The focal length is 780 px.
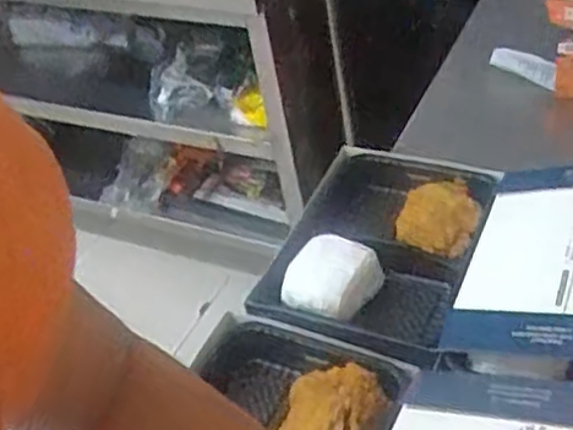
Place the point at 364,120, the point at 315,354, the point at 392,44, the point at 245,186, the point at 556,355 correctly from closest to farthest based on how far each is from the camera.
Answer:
the point at 556,355, the point at 315,354, the point at 392,44, the point at 364,120, the point at 245,186

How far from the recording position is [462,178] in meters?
0.75

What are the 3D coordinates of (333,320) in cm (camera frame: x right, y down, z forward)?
(3.9, 8.6, 64.6)

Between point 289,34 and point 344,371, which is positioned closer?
point 344,371

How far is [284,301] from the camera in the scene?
674mm

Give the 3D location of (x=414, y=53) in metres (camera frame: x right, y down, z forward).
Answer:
(0.210, -0.266, 1.257)

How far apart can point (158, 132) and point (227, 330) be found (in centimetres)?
86.0

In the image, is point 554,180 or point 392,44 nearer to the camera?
point 554,180

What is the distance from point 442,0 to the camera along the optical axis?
1.14 m

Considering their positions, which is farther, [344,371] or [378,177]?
[378,177]

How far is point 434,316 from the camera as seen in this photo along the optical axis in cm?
63.2

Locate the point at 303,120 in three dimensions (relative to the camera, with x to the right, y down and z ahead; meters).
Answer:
(0.031, -0.174, 1.432)

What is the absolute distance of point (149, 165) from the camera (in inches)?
66.49

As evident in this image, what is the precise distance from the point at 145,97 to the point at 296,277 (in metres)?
0.91

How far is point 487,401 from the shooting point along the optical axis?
0.55m

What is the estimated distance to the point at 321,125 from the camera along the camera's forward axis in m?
1.43

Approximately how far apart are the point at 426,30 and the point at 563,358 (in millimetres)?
757

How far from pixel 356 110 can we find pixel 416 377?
867 mm

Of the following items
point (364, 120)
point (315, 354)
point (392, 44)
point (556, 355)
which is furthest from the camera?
point (364, 120)

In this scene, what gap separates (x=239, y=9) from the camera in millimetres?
1168

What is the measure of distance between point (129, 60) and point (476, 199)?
3.202 feet

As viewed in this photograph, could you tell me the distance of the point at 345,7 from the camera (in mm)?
1251

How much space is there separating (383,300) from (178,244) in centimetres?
109.6
